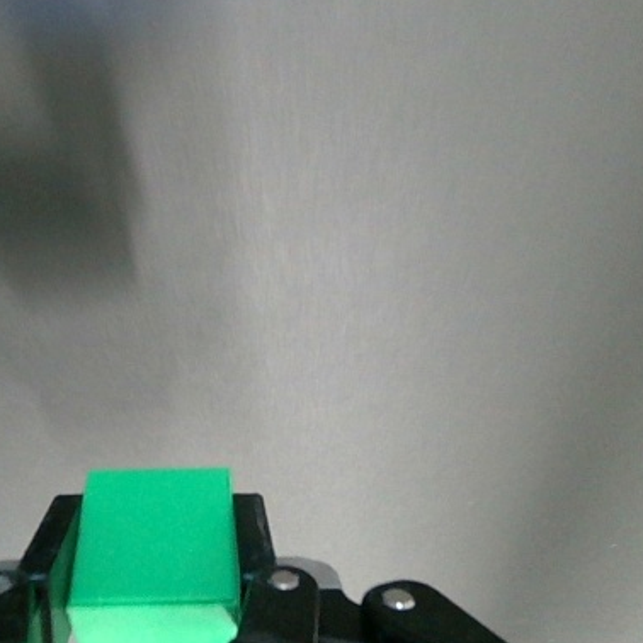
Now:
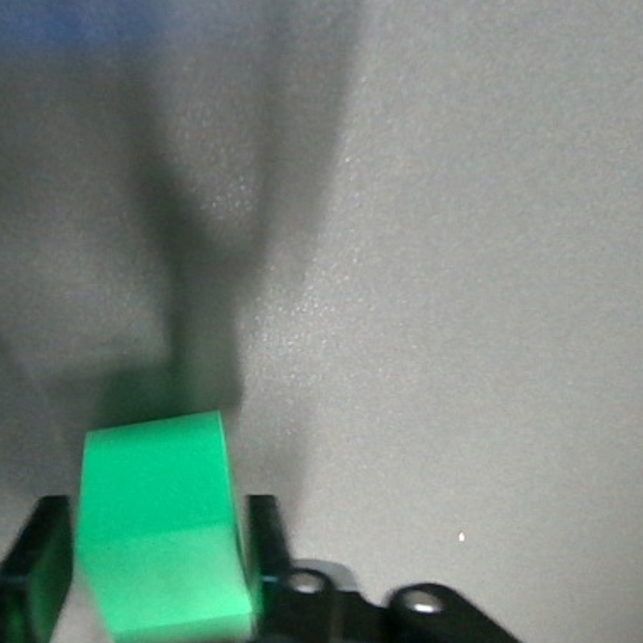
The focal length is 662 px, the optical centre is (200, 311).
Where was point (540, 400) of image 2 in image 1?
hidden
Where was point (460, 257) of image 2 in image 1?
hidden
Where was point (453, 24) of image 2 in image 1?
hidden
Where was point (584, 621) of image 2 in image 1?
out of view
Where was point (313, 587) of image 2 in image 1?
on the gripper
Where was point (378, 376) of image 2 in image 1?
hidden
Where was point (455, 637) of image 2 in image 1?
on the gripper
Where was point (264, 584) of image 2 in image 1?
on the gripper
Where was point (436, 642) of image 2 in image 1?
on the gripper
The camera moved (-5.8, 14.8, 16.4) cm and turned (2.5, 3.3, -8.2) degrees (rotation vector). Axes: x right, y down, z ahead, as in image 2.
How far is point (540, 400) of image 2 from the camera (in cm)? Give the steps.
Same point in image 1: hidden, so can't triangulate
Depth ≈ 17.3 cm
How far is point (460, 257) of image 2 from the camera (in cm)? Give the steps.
Same point in image 1: hidden, so can't triangulate
Depth ≈ 14.3 cm
